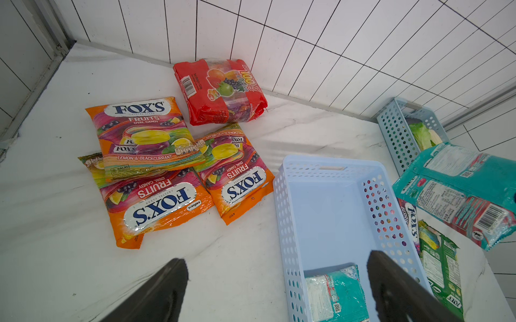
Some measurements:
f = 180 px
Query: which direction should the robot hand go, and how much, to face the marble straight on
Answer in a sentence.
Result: I'd say 25 cm to the left and 13 cm down.
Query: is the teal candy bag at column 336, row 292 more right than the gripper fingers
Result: Yep
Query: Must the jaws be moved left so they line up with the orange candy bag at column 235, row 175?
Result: Yep
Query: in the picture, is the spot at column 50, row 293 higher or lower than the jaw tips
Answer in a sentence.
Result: The spot at column 50, row 293 is lower in the picture.
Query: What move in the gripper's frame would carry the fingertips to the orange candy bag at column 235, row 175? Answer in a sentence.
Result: The hand-frame displacement from the fingertips to the orange candy bag at column 235, row 175 is 5 cm to the left, 8 cm down and 23 cm forward.
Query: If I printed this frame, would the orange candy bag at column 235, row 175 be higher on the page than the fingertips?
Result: Yep.
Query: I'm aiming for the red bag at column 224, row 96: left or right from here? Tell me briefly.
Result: left
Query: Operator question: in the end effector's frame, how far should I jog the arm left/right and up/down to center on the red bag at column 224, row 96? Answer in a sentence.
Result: In gripper coordinates, pointing the fingers straight at the red bag at column 224, row 96 calls for a shift of 8 cm to the left and 3 cm up.
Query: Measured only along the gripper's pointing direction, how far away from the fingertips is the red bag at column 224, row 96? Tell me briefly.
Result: Around 32 cm to go.
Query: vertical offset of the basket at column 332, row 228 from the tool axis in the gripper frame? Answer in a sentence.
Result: The gripper's vertical error to the basket at column 332, row 228, expressed in its own frame, is 21 cm down.
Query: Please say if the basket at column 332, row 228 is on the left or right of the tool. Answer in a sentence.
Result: For the basket at column 332, row 228, it's right.
